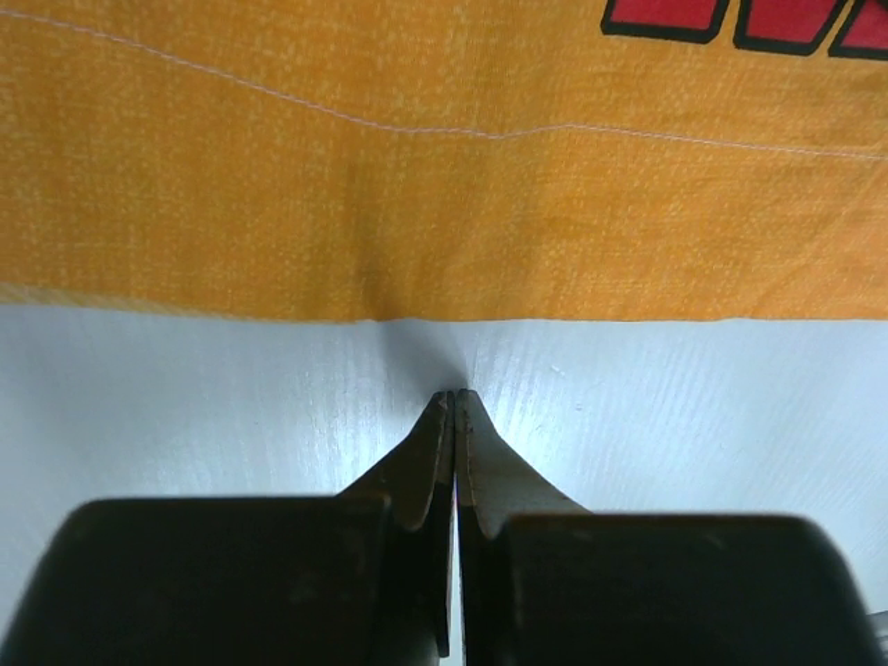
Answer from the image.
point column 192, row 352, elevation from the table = 0.0 cm
